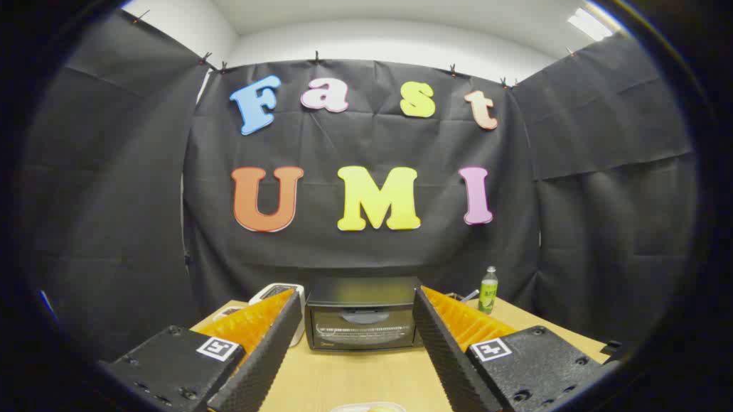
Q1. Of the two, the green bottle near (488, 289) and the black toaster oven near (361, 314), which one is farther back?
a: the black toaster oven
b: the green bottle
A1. b

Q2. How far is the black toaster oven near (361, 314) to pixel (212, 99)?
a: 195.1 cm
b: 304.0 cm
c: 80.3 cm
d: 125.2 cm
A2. d

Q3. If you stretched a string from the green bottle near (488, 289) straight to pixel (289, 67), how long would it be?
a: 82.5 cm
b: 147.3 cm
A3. b

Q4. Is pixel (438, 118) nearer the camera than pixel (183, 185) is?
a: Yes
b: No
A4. b

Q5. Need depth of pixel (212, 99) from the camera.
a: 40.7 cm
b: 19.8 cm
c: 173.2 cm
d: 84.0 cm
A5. d

